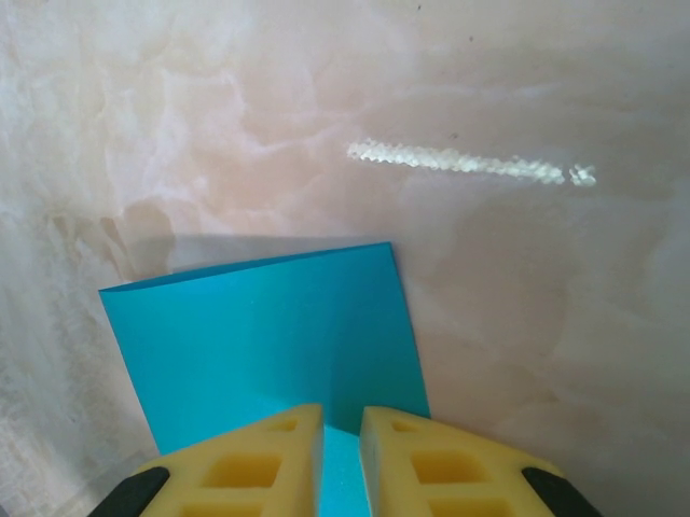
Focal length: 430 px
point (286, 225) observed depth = 93 mm
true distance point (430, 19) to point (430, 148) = 20 mm
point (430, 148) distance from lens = 71 mm
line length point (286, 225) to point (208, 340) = 43 mm
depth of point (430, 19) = 66 mm
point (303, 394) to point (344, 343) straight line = 20 mm
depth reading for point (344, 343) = 89 mm
